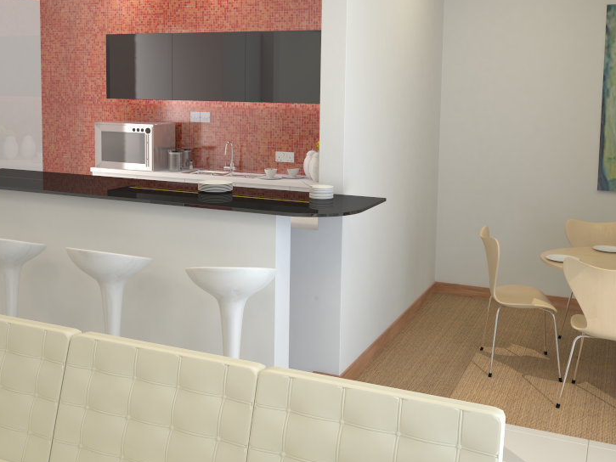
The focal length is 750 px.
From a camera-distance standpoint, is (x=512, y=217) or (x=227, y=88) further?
(x=227, y=88)

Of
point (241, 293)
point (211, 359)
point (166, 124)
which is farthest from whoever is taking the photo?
point (166, 124)

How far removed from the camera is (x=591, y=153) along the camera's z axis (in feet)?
20.5

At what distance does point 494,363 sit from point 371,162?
1614 mm

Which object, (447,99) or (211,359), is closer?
(211,359)

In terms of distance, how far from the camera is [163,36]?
7.22 metres

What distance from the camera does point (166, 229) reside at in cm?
427

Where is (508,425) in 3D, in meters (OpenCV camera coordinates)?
(1.10, 1.07, 4.33)

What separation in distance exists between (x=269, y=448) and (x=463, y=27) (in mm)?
4892

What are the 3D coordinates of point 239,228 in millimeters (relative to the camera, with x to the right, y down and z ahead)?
(-374, -17, 4088)

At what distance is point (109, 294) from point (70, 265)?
72 cm

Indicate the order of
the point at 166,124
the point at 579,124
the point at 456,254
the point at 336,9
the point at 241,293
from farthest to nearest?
the point at 166,124
the point at 456,254
the point at 579,124
the point at 336,9
the point at 241,293

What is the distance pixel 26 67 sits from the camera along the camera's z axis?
584 centimetres

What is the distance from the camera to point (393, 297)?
5714mm

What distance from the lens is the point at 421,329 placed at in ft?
19.5

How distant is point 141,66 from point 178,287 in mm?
3766

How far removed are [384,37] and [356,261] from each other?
151 cm

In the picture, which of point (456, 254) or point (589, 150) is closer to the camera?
point (589, 150)

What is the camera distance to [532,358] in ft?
17.6

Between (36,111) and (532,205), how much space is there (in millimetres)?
4227

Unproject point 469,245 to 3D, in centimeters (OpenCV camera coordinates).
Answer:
(143, 13, 678)

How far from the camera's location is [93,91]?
8.08 meters

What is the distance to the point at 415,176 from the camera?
6.04 metres
